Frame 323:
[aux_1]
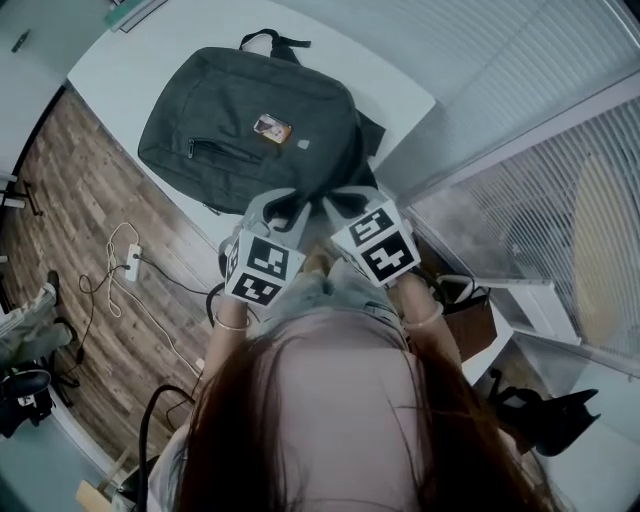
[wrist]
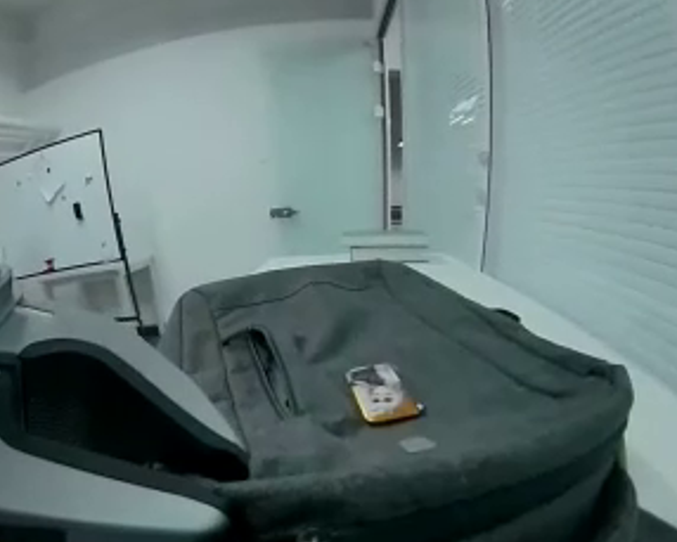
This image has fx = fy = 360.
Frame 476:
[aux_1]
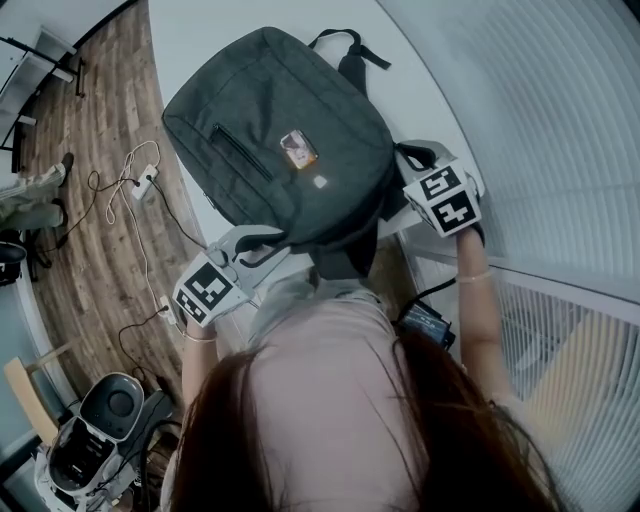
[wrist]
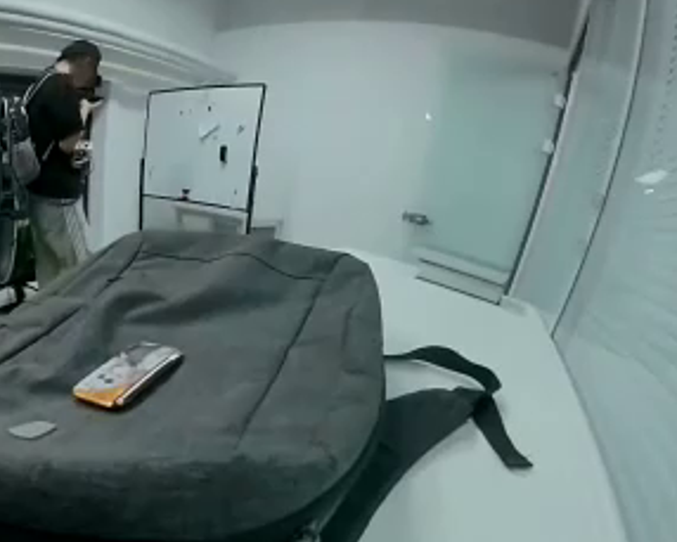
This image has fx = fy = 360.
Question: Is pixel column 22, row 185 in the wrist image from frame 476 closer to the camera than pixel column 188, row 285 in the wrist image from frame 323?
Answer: Yes

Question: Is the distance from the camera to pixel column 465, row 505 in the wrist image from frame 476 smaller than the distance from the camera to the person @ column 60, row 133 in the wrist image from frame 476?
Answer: Yes

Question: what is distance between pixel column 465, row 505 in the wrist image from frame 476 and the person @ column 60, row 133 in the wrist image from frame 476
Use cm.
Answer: 205.9 cm

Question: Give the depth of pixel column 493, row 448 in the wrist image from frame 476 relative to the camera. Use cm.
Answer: 27.4 cm

